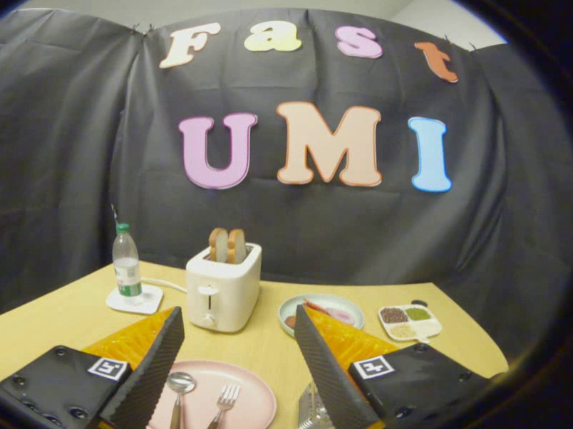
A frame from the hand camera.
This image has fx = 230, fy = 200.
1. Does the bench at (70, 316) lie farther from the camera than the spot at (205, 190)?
no
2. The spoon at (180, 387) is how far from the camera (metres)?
~0.225 metres
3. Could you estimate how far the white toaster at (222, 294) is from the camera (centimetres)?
~40.2 centimetres
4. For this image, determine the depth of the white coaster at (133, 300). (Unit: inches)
~17.2 inches
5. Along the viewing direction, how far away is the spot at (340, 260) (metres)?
~0.746 metres
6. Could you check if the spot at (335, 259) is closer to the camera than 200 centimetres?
yes
